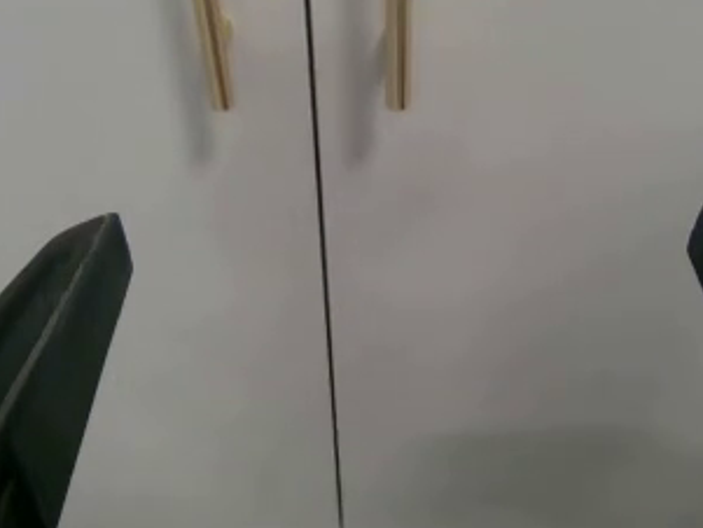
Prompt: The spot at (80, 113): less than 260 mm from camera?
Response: no

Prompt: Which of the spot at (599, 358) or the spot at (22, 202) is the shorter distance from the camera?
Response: Should be the spot at (22, 202).

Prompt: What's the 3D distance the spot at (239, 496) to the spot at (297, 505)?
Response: I'd say 49 mm.

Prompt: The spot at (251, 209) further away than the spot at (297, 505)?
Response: no

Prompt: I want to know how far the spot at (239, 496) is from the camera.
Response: That's 618 mm.

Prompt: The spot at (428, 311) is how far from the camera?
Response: Somewhere near 479 mm.

